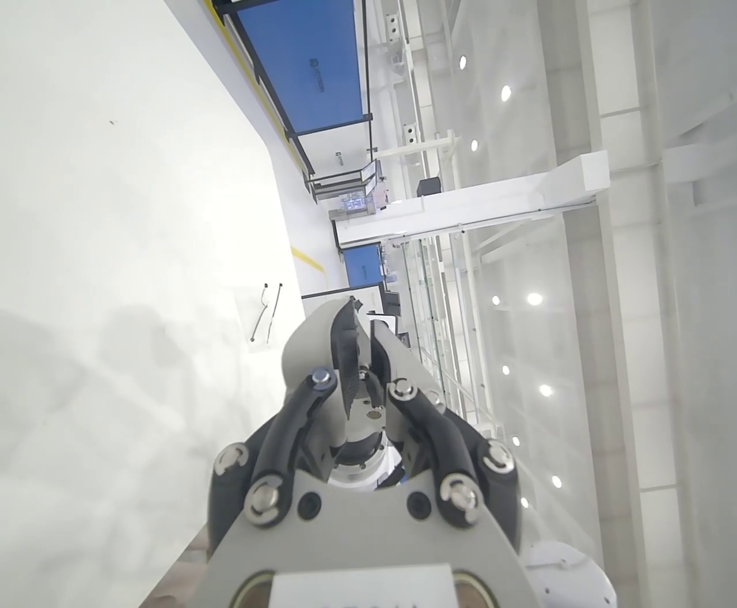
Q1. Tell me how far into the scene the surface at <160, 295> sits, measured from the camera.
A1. 25 cm

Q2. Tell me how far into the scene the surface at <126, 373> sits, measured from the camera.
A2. 20 cm

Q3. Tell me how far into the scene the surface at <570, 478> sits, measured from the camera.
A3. 310 cm

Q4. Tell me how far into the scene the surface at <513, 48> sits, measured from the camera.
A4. 265 cm

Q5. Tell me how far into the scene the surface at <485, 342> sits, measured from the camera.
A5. 435 cm

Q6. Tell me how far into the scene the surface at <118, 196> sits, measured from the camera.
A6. 21 cm

